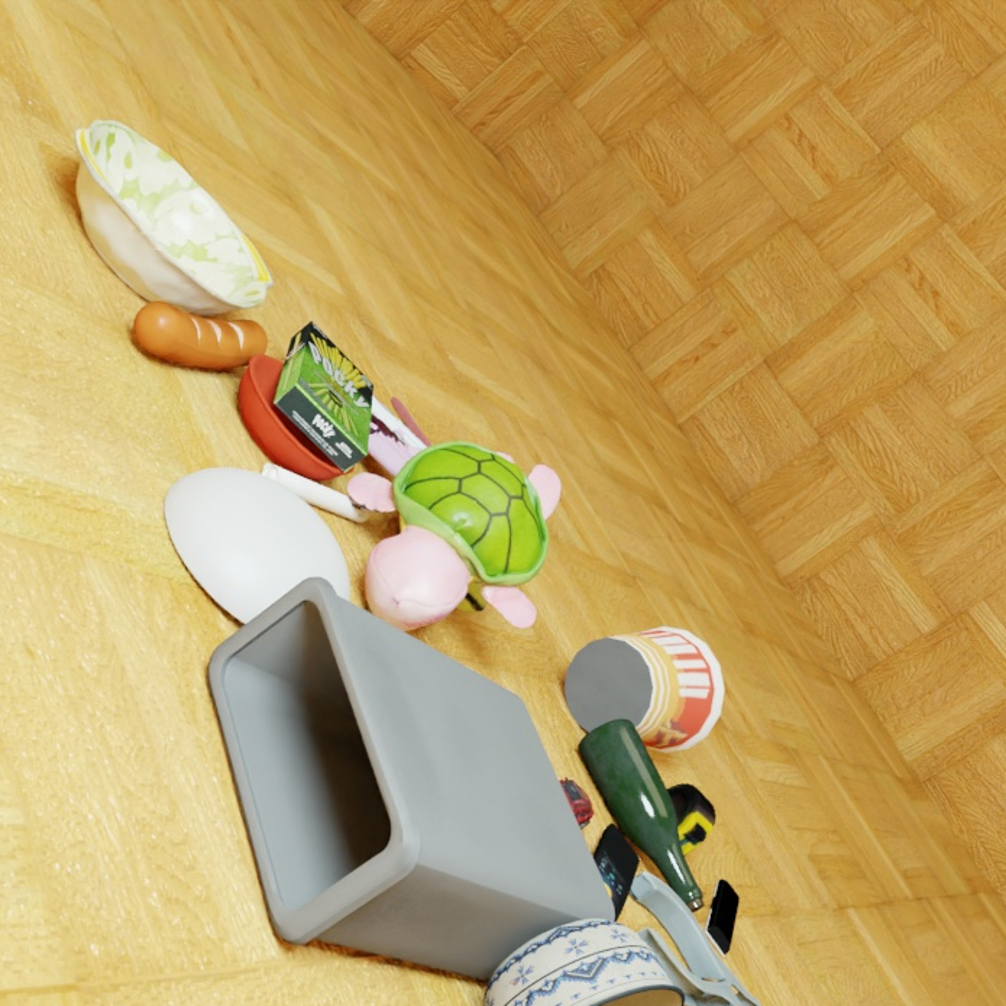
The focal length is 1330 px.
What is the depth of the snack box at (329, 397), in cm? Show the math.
Opposite edges: (283, 360), (368, 445)
Physical span ≈ 9.9 cm
Span in pixels = √((368 - 283)² + (445 - 360)²) = 120 px
Distance from the camera = focal length × physical span / span in pixels = 1330 × 9.9 / 120 = 109.7 cm
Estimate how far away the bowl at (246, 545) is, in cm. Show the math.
Opposite edges: (172, 545), (339, 545)
Physical span ≈ 11.1 cm
Span in pixels = 339 - 172 = 167 px
Distance from the camera = focal length × physical span / span in pixels = 1330 × 11.1 / 167 = 88.4 cm
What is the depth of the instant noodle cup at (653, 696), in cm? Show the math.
Opposite edges: (562, 689), (725, 689)
Physical span ≈ 15.7 cm
Span in pixels = 725 - 562 = 163 px
Distance from the camera = focal length × physical span / span in pixels = 1330 × 15.7 / 163 = 128.1 cm
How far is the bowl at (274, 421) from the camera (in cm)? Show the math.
Opposite edges: (254, 355), (325, 482)
Physical span ≈ 11.8 cm
Span in pixels = √((325 - 254)² + (482 - 355)²) = 145 px
Distance from the camera = focal length × physical span / span in pixels = 1330 × 11.8 / 145 = 108.2 cm
